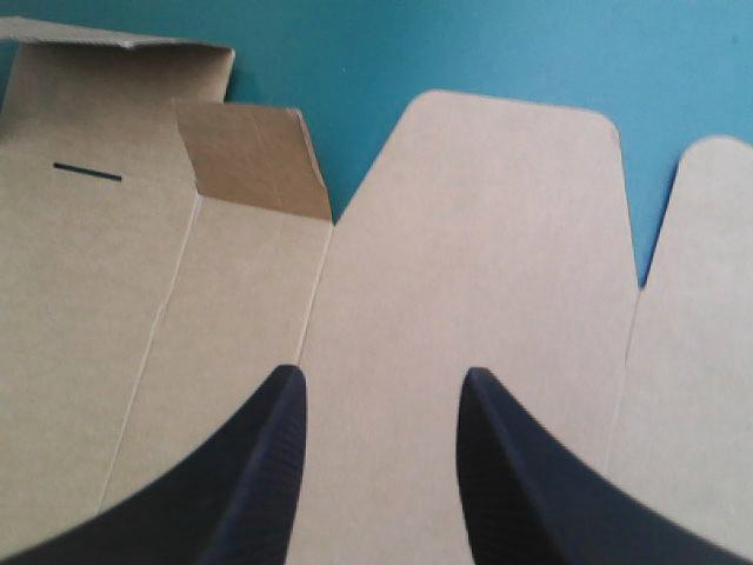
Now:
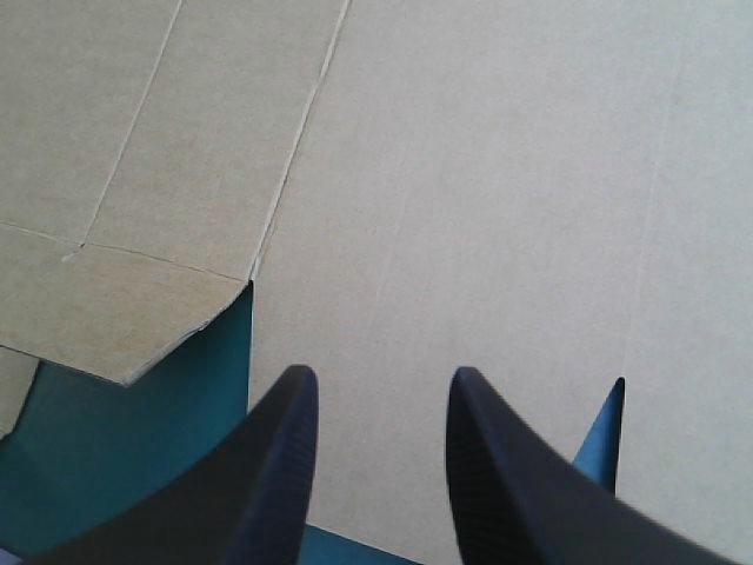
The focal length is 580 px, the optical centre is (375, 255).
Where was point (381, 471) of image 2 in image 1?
out of view
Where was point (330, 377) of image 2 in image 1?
out of view
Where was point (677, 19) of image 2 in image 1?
[603, 438]
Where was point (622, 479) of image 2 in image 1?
out of view
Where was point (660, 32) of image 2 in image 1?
[586, 452]
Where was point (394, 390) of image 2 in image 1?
out of view
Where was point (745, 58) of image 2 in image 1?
[670, 490]
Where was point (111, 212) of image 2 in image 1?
out of view
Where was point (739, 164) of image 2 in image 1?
out of view
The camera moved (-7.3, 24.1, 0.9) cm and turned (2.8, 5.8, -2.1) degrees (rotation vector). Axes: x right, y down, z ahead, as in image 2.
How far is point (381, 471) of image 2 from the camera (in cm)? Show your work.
Match in image 1: out of view, so can't triangulate
Estimated depth: about 26.8 cm
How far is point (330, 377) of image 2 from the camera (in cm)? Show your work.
Match in image 1: out of view, so can't triangulate
Estimated depth: about 28.2 cm
